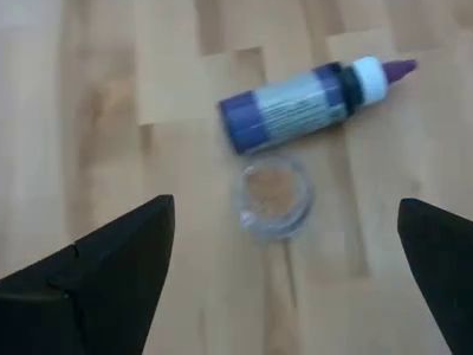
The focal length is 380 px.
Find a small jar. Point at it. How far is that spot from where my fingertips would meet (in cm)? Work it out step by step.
Where the fingertips would meet: pixel (288, 213), depth ~ 11.0 cm
Small jar: pixel (274, 194), depth ~ 17.6 cm
Ahead = object depth - fingertip depth = 17.6 - 11.0 = 6.6 cm
Right of the fingertips ~ 0.0 cm
Down from the fingertips ~ 0.3 cm
Total distance = sqrt(ahead**2 + right**2 + down**2) = sqrt(6.6**2 + 0.0**2 + 0.3**2) = 6.6 cm
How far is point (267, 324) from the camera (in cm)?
21.5
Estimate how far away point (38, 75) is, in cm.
27.3
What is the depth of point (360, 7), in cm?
26.5
